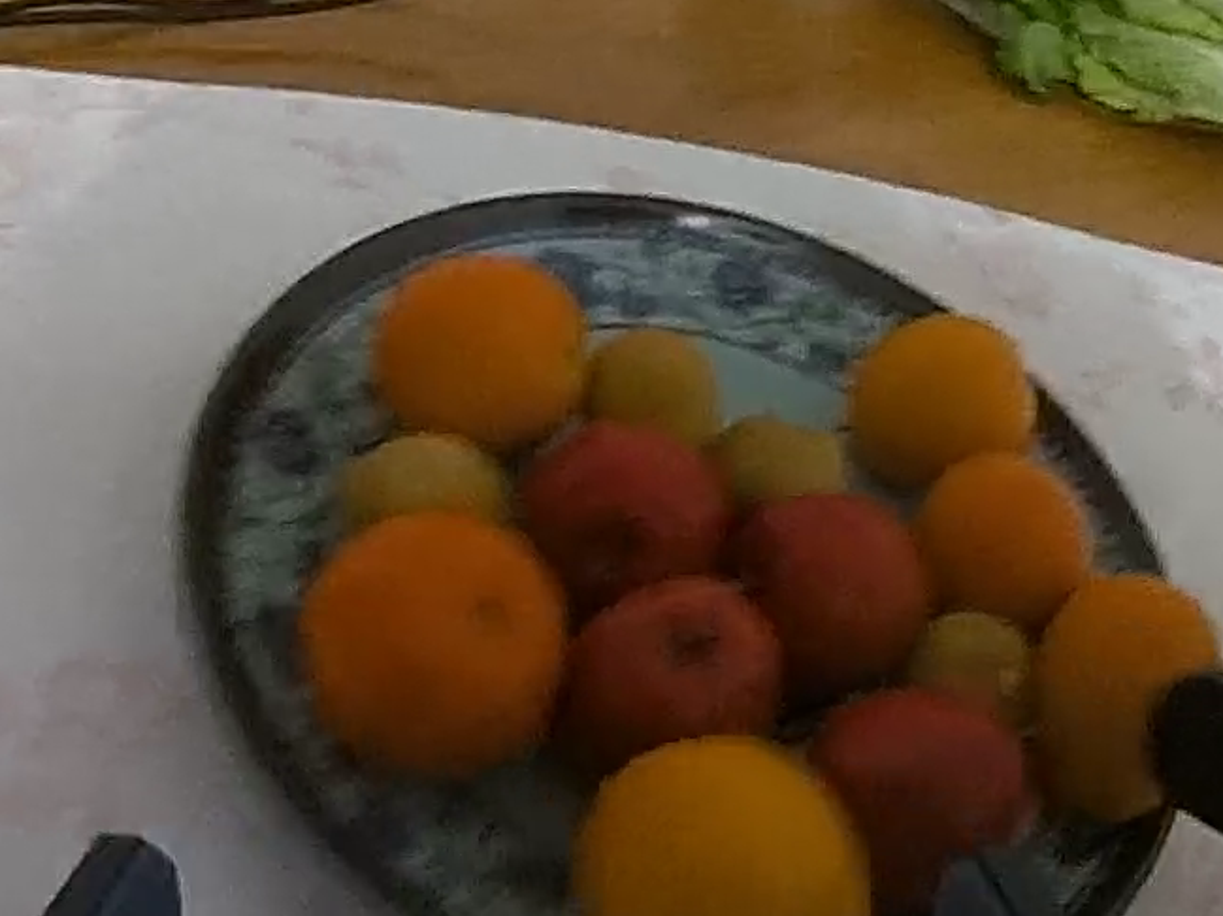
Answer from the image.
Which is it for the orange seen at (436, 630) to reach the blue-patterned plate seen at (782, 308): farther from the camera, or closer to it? farther
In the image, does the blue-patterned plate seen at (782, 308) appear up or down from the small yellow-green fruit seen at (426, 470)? up
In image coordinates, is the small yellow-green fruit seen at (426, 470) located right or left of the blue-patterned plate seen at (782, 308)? left
